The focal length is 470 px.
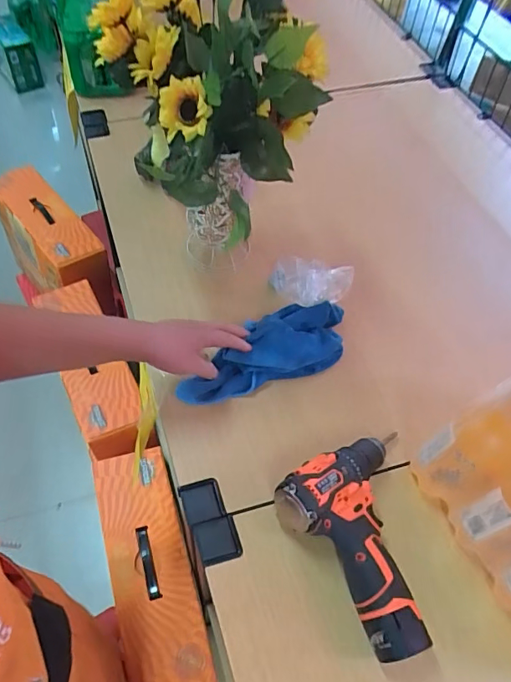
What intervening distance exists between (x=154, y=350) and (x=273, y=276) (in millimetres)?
243

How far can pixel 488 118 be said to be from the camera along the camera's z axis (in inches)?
42.25

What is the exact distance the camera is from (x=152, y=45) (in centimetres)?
51.8

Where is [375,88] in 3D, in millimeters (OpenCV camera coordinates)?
(248, -524, 1092)

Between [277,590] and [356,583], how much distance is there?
83 millimetres

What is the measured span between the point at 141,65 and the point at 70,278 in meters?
0.662

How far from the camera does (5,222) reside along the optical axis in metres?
1.313

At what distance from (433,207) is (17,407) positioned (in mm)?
1173

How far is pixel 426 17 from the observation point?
1.263 m

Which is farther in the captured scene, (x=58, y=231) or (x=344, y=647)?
(x=58, y=231)

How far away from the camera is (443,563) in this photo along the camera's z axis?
19.72 inches

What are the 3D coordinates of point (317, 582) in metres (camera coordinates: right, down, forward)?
(0.065, 0.258, 0.481)

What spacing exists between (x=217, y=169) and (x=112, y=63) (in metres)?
0.159

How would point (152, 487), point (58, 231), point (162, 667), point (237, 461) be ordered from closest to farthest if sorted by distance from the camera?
1. point (237, 461)
2. point (162, 667)
3. point (152, 487)
4. point (58, 231)

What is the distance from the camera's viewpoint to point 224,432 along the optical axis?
1.927 ft

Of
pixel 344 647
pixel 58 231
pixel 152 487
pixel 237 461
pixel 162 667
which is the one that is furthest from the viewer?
pixel 58 231

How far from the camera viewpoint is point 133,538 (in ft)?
2.439

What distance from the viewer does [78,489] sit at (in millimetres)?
1312

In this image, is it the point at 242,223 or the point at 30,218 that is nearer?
the point at 242,223

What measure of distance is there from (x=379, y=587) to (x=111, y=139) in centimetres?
85.8

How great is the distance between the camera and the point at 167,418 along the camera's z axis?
0.594m

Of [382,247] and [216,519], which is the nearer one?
[216,519]

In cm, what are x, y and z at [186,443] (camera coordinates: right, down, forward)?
(-8.7, 13.1, 57.7)
